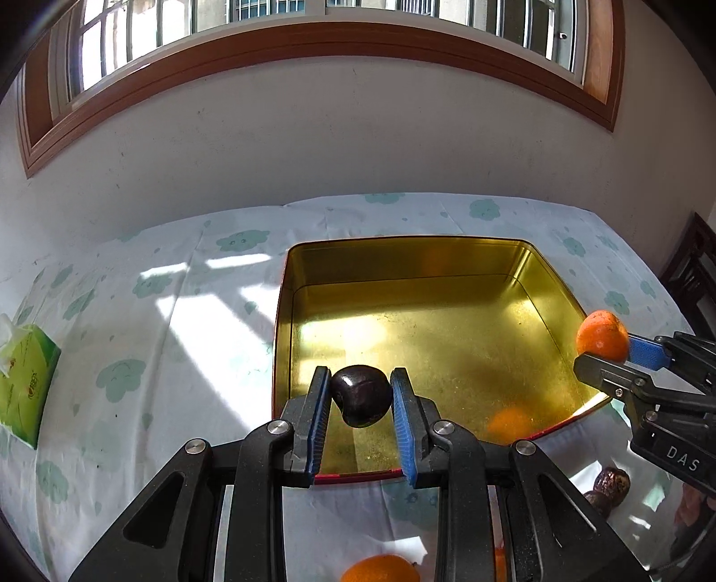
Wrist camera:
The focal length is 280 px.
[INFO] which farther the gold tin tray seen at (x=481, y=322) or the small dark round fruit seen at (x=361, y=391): The gold tin tray.
